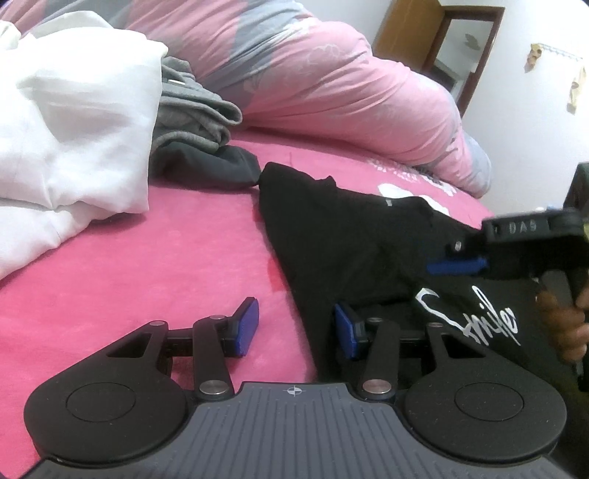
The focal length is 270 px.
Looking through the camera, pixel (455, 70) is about 76.8 in away.
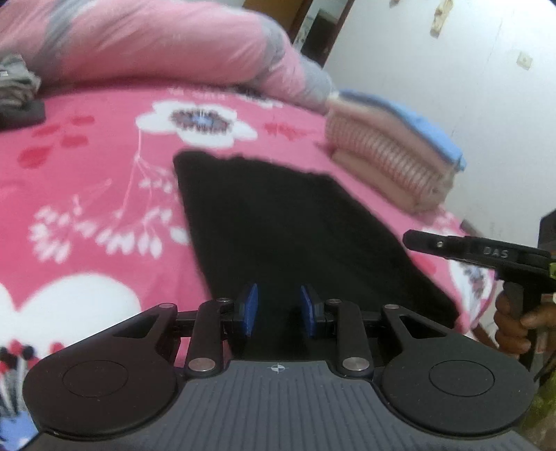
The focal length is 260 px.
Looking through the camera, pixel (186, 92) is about 22.5 in away.
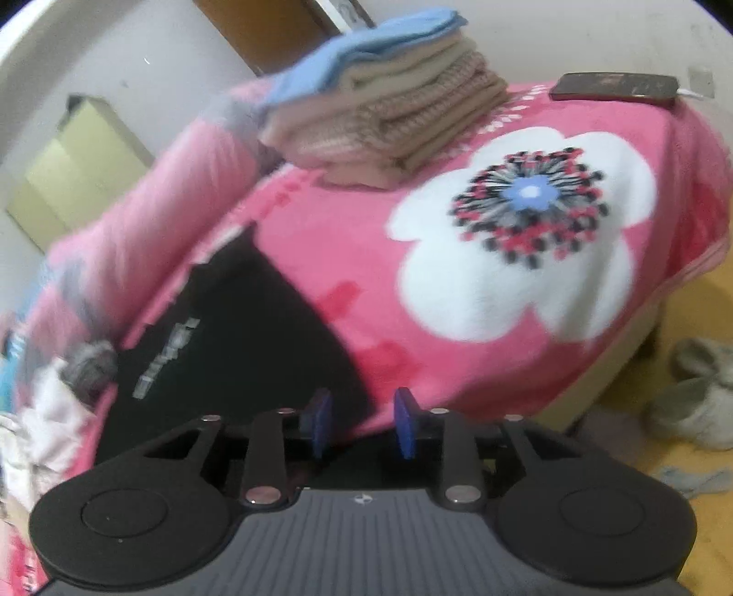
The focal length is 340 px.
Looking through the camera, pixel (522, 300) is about 7.8 in away.
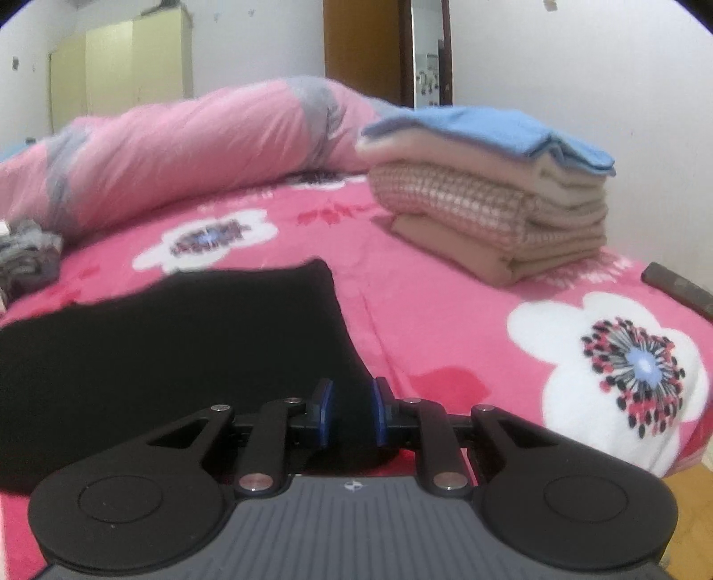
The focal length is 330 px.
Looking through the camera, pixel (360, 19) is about 72.1 in away.
